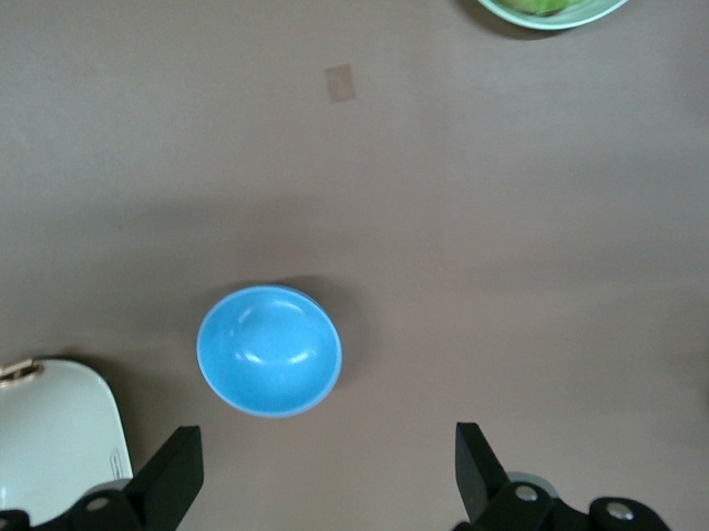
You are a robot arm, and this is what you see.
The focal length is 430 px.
Weighing the spot at (253, 497) against the spot at (42, 328) for camera distance, the nearer is the spot at (42, 328).
From the viewpoint of this photo, the spot at (186, 311) is 448 mm away.
The distance separating the spot at (253, 497) and the spot at (530, 251) is roughly 433 mm.
The estimated depth of the spot at (365, 376) from the camera is 476 mm.
The vector from the spot at (42, 328) to the spot at (365, 376) has a length of 345 mm.
In this image, the depth of the spot at (259, 294) is roughly 420 mm.
Judging by eye, the spot at (530, 251) is 438 mm from the camera.
